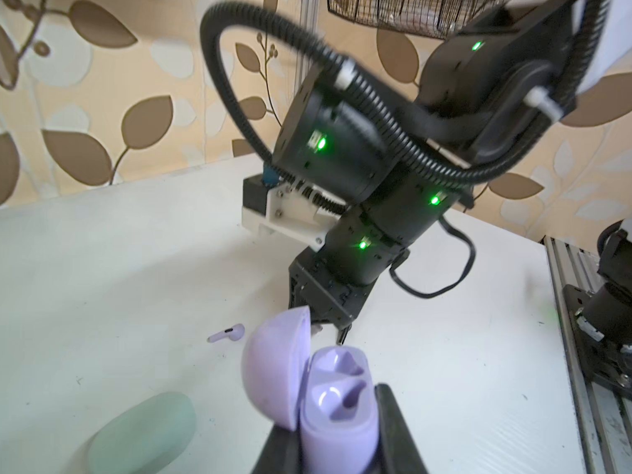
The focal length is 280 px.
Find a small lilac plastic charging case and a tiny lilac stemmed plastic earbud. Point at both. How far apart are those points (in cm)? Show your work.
Small lilac plastic charging case: at (320, 393), depth ≈ 7.3 cm
Tiny lilac stemmed plastic earbud: at (234, 332), depth ≈ 27.8 cm
Gap across the image ≈ 11.2 cm
Depth gap = 27.8 - 7.3 = 20.5 cm
Total distance = √(gap across the image² + depth gap²) = √(11.2² + 20.5²) = 23.4 cm
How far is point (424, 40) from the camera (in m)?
0.645
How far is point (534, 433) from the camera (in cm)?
26.3
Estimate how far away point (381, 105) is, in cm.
14.7
